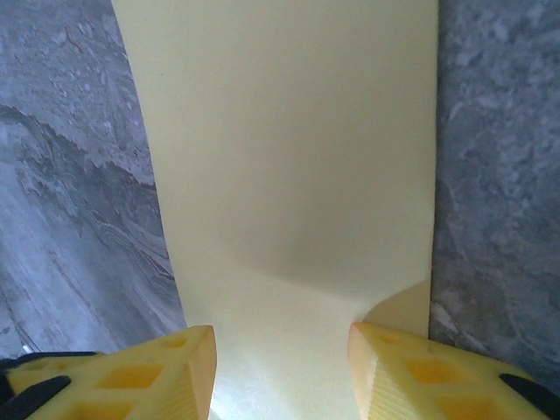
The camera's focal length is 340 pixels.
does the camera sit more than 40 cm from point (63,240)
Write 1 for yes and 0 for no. 0
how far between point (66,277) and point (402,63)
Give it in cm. 29.1
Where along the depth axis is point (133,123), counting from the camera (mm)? 129
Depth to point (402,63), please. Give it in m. 0.063
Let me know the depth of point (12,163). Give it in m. 0.252
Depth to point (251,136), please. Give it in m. 0.092
